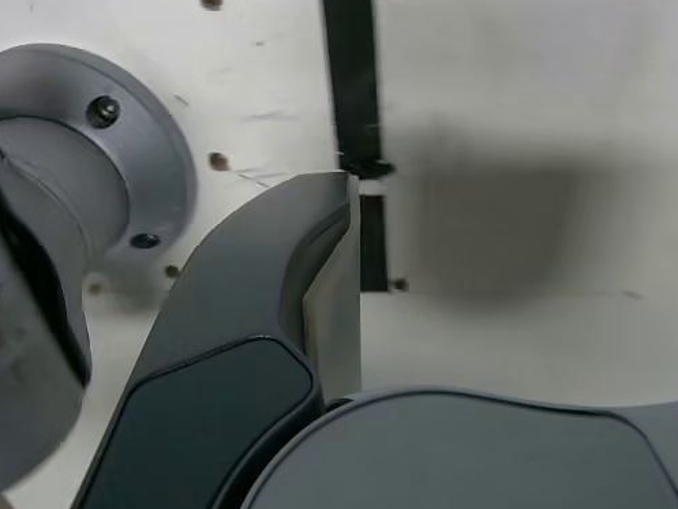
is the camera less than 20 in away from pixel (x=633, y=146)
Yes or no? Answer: yes
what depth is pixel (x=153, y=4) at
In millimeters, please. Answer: around 196 mm
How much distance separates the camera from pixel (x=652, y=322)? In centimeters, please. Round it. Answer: around 27 cm
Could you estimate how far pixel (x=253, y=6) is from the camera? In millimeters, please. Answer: around 195 mm
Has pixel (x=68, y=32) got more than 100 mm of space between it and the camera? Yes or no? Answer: yes
